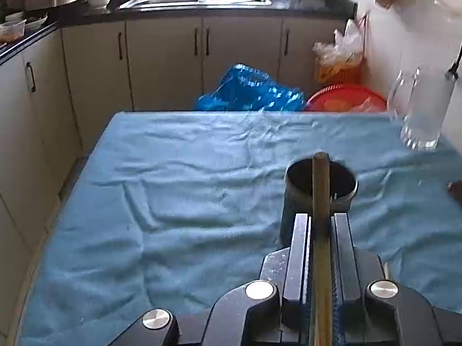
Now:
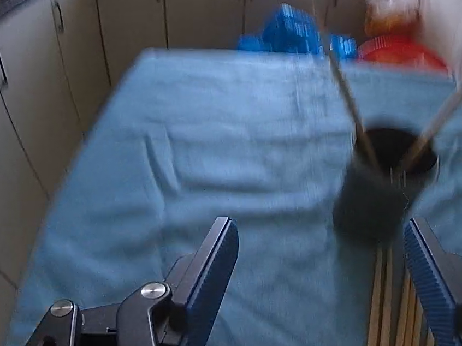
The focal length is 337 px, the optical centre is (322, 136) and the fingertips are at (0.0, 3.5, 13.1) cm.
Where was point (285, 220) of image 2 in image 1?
[243, 242]
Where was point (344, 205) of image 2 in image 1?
[287, 227]
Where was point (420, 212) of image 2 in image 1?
[353, 230]
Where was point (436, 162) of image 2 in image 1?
[360, 186]
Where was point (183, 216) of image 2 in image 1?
[159, 246]
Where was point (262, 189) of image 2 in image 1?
[222, 220]
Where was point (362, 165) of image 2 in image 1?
[300, 194]
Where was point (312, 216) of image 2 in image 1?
[264, 238]
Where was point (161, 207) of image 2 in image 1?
[141, 239]
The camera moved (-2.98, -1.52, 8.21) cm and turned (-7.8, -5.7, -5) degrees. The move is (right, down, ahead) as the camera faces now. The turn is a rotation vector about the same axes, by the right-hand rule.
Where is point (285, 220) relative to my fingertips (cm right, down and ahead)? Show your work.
Same point in image 1: (243, 242)
Lens distortion: too large to triangulate
Depth by eye ≈ 33.1 cm
Right of the camera ≈ -3.6 cm
Down from the camera ≈ 8.5 cm
From the fingertips = (right, down, depth) - fingertips = (-3.6, 8.5, 33.1) - (0.0, 3.5, 13.1) = (-3.6, 5.0, 20.0) cm
Between the fingers? no
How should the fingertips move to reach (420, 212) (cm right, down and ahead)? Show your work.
Same point in image 1: (353, 230)
Lens distortion: too large to triangulate
Depth by eye ≈ 36.7 cm
Right of the camera ≈ 11.3 cm
Down from the camera ≈ 8.6 cm
From the fingertips = (right, down, depth) - fingertips = (11.3, 8.6, 36.7) - (0.0, 3.5, 13.1) = (11.3, 5.1, 23.6) cm
Between the fingers? no
